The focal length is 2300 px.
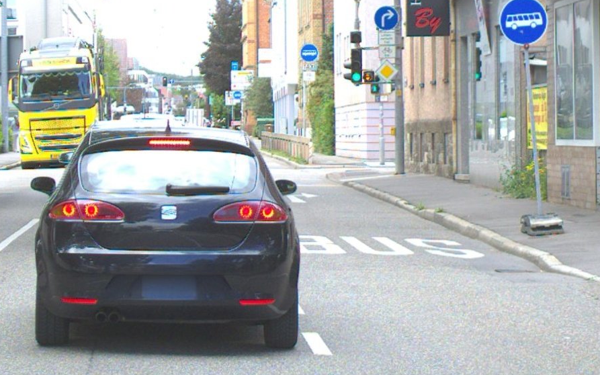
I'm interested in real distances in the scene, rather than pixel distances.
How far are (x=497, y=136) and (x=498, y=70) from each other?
1.29 meters

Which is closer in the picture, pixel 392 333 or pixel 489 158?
pixel 392 333

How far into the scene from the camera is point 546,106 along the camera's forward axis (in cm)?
3982

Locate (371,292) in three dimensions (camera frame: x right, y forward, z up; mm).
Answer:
(641, 20549, -921)

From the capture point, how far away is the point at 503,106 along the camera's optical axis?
142 ft

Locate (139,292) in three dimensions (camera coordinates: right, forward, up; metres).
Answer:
(-0.97, 13.89, -0.63)

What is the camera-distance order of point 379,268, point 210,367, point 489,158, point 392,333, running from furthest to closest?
point 489,158
point 379,268
point 392,333
point 210,367

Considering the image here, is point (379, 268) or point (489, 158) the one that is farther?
point (489, 158)

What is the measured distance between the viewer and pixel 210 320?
563 inches

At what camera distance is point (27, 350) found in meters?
14.8

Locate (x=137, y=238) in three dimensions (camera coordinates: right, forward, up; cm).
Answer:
(-101, 1429, -32)

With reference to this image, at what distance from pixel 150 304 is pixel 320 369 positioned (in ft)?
3.67

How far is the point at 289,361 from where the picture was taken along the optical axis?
1445 cm

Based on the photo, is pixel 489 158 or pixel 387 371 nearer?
pixel 387 371

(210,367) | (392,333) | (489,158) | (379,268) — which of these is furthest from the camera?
(489,158)

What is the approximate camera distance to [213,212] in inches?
560

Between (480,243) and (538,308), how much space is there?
1026 centimetres

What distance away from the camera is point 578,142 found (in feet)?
117

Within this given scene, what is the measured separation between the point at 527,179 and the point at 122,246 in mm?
25182

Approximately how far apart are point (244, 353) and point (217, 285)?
3.06 feet

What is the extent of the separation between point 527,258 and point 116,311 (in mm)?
13099

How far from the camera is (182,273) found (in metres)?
14.2

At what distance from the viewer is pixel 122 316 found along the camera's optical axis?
1452cm
